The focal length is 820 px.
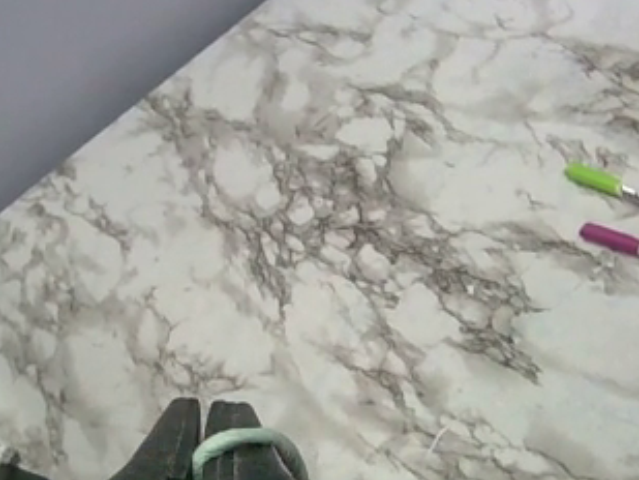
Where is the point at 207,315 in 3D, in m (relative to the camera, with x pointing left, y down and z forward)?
(0.093, 0.063, 0.669)

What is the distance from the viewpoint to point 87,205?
813 mm

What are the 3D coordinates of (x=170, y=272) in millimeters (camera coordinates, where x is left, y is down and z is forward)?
(133, 29, 716)

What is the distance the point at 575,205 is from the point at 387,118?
196 millimetres

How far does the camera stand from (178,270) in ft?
2.34

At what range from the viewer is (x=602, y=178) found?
61.7 cm

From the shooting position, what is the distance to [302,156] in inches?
29.54

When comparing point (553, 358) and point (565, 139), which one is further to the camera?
point (565, 139)

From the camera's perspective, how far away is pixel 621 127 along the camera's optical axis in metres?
0.65

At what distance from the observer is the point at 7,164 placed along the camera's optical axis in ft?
2.87

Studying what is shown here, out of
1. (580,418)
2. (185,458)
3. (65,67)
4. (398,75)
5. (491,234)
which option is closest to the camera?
(185,458)

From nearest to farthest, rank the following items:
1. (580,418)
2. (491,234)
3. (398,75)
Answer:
(580,418) < (491,234) < (398,75)

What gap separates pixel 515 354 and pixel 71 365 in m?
0.37

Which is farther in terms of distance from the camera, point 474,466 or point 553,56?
point 553,56

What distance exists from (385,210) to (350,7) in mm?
287

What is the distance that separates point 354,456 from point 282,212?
24.5 centimetres

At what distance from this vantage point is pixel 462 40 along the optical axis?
0.78 metres

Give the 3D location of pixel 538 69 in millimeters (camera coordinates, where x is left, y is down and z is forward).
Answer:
(-183, -142, 720)

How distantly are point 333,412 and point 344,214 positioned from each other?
18.4 centimetres

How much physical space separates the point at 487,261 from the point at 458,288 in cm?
3.0

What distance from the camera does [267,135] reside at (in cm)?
78.5

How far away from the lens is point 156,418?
2.038 feet

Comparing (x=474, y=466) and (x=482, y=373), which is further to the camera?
(x=482, y=373)
